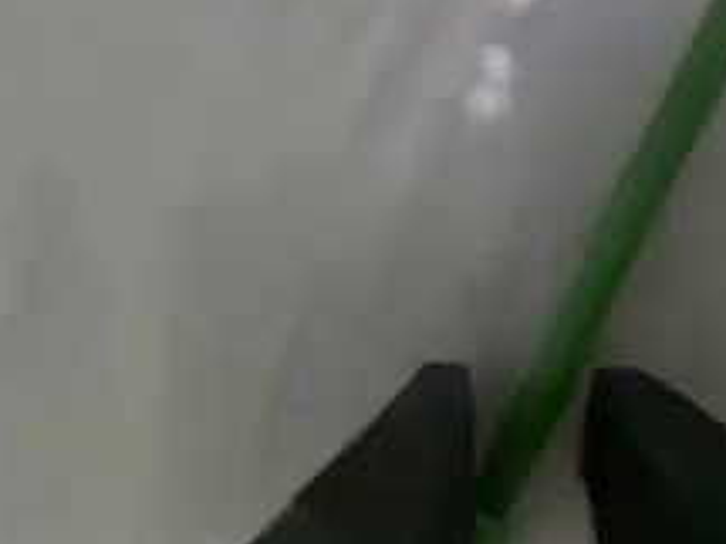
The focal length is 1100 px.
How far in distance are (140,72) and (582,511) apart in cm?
5.8

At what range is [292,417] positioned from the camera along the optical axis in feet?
0.348

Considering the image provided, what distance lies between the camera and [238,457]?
108 mm

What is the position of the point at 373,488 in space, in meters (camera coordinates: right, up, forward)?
(0.001, -0.015, 0.079)

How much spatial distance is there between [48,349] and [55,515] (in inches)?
0.70

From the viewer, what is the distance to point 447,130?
0.314ft

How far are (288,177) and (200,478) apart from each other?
1.26 inches

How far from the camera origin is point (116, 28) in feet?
0.333

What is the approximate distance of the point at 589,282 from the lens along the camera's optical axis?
9.6 centimetres

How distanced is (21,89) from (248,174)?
24 mm

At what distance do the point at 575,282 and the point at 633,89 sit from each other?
0.018 m

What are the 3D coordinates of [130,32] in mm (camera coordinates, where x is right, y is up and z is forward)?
(-21, 22, 101)

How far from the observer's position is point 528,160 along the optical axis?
94 millimetres

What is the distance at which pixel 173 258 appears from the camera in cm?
10.6

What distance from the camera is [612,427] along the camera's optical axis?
0.092m

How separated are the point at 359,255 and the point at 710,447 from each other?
3.5 cm

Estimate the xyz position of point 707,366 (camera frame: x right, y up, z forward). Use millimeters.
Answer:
(30, -8, 95)

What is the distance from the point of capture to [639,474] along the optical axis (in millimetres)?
86
